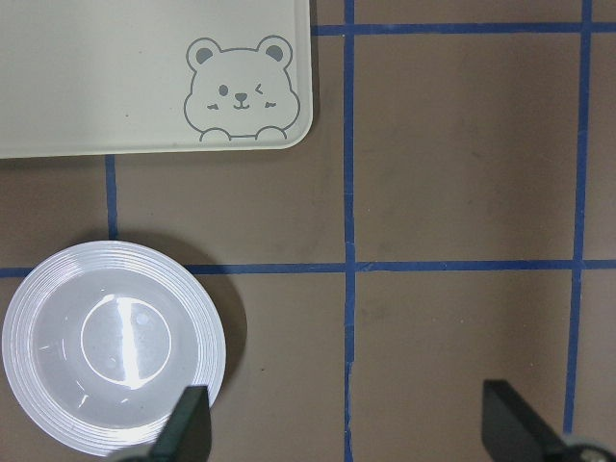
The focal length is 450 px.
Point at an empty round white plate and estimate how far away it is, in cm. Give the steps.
Location: (114, 346)
Edge pixels: (18, 401), (201, 287)
Size in the image = sqrt((201 - 18)^2 + (401 - 287)^2) = 216 px
Real size: about 22.1 cm
Distance from the camera = focal length * real size / size in the image = 450 * 22.1 / 216 = 46.0 cm
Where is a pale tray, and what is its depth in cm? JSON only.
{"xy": [145, 78], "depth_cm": 44.4}
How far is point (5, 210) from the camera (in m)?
0.462
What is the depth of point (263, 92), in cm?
44.5
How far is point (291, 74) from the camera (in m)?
0.443
